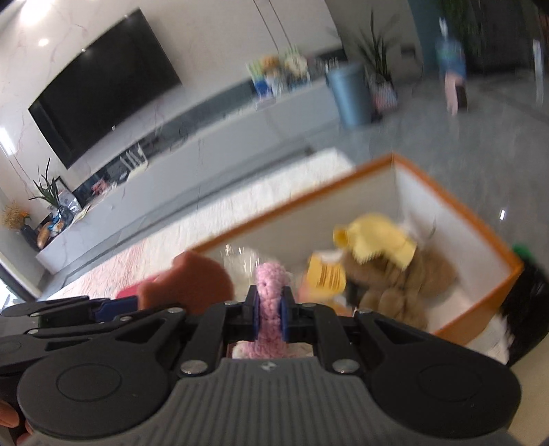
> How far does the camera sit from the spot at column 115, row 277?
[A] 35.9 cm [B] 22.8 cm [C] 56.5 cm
C
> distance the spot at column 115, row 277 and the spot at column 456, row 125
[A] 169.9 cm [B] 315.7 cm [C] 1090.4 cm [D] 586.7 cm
A
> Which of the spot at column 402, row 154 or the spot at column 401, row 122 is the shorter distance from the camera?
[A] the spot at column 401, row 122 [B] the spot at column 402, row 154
B
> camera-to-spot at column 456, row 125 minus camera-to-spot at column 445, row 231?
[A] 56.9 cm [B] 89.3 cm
B
